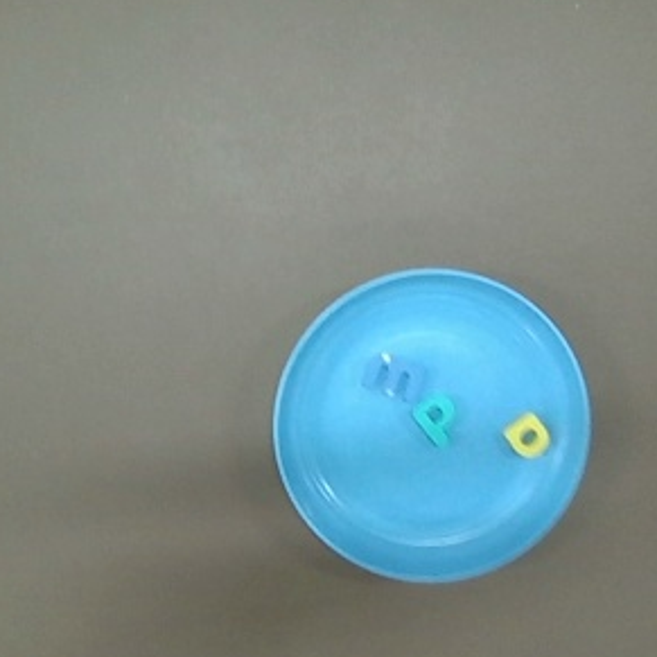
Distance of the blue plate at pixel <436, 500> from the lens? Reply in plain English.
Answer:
From where the picture was taken, the blue plate at pixel <436, 500> is about 57.0 centimeters away.
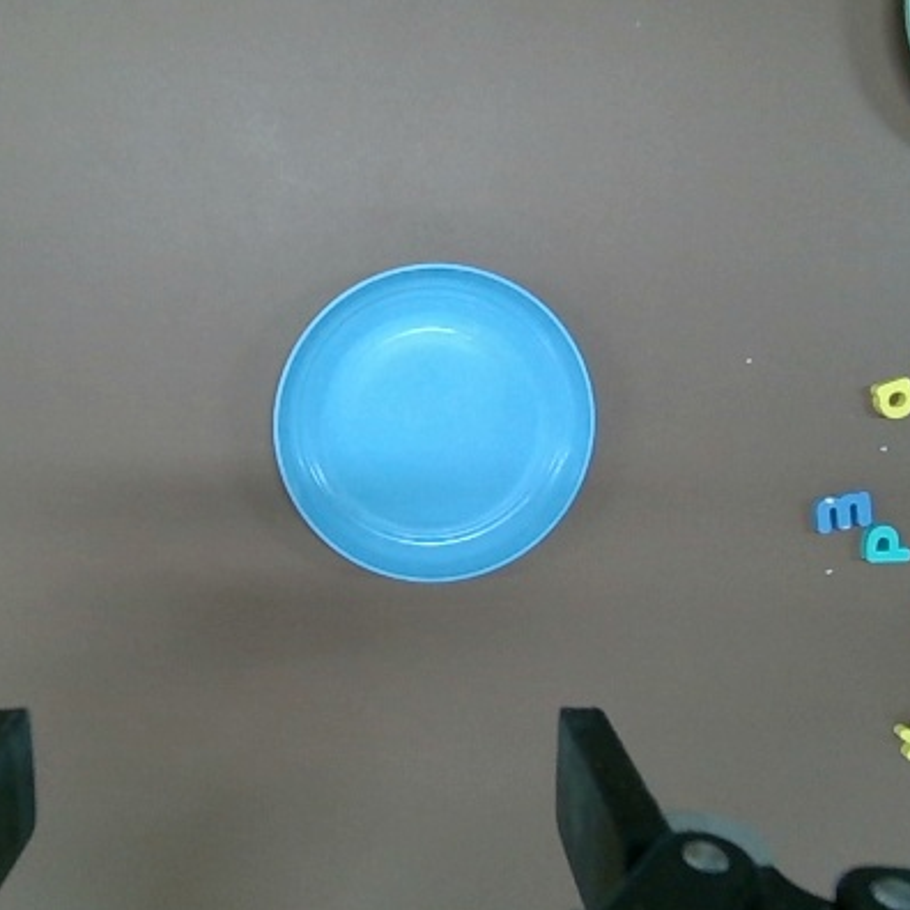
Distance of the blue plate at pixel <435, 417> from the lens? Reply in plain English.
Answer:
From where the picture was taken, the blue plate at pixel <435, 417> is about 56.3 centimeters away.
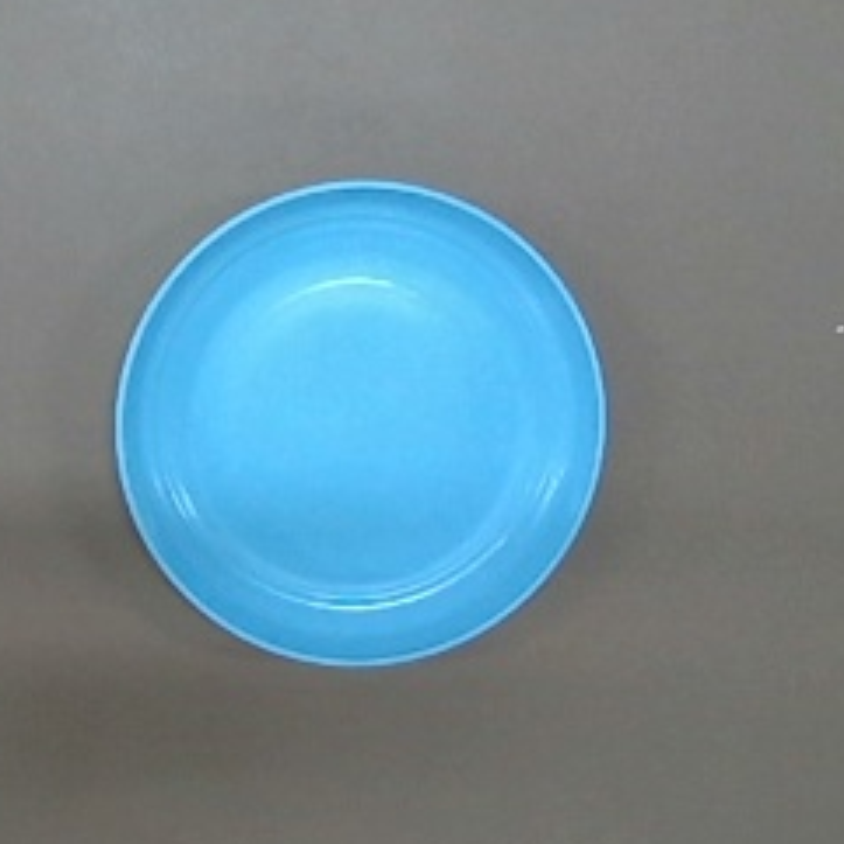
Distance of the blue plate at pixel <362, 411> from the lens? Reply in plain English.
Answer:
From where the picture was taken, the blue plate at pixel <362, 411> is about 56.3 centimeters away.
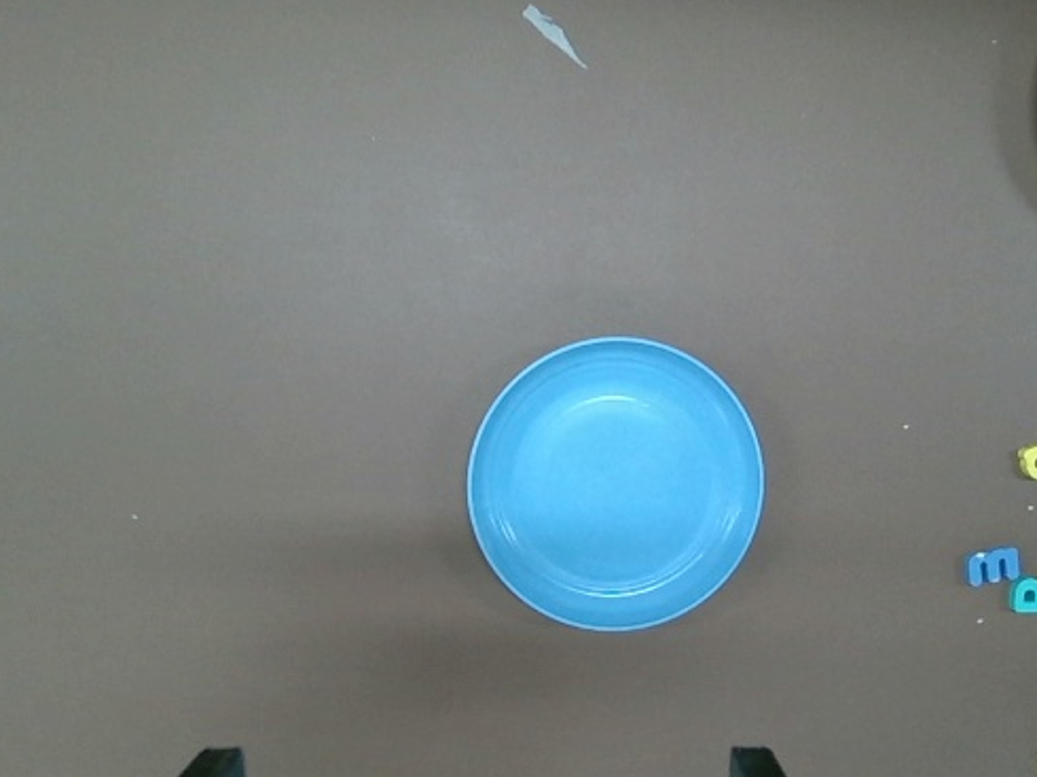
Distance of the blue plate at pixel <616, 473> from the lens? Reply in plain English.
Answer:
From where the picture was taken, the blue plate at pixel <616, 473> is about 56.1 centimeters away.
